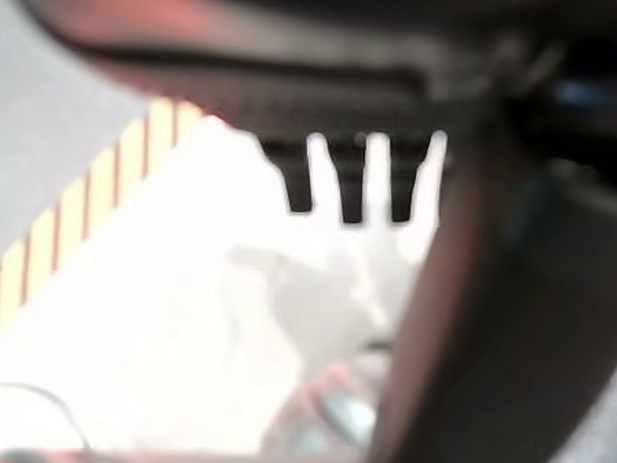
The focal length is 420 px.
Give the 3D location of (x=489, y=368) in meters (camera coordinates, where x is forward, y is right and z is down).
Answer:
(0.065, 0.030, 0.023)

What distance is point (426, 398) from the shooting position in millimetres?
76

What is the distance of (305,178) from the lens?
0.15 meters

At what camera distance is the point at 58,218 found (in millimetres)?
638

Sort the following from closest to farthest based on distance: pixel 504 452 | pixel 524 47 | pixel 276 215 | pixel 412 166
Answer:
1. pixel 524 47
2. pixel 504 452
3. pixel 412 166
4. pixel 276 215

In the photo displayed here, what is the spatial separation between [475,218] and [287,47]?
0.03 m

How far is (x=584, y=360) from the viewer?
5.7 cm

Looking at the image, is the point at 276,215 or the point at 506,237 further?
the point at 276,215

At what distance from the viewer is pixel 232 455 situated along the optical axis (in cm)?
10.7

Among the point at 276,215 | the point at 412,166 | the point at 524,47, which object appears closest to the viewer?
the point at 524,47

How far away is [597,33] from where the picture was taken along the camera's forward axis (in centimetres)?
4.1

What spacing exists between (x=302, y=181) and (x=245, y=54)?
0.345ft

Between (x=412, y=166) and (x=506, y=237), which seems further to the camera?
(x=412, y=166)

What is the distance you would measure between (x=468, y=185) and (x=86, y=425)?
649mm

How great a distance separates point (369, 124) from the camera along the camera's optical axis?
6.5 centimetres

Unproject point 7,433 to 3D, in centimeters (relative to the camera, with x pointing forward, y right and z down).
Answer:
(59.5, -38.9, 26.6)

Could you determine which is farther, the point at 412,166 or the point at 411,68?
the point at 412,166

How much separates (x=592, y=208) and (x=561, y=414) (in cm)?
4.2

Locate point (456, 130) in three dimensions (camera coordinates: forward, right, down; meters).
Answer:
(0.062, 0.023, -0.015)

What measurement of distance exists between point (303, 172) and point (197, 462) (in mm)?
94

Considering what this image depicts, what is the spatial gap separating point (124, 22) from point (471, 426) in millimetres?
82

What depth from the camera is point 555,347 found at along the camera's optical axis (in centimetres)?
5.7

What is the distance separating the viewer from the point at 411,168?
0.15 m
